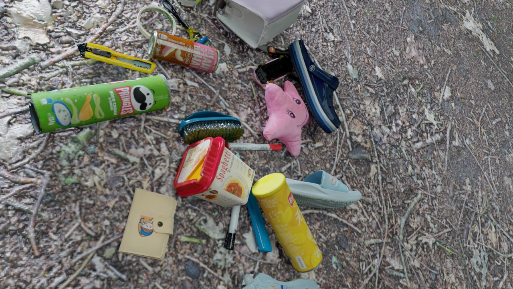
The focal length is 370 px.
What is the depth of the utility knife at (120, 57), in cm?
73.9
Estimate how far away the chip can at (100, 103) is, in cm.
66.8
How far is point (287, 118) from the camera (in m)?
0.836
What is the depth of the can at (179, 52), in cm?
79.7
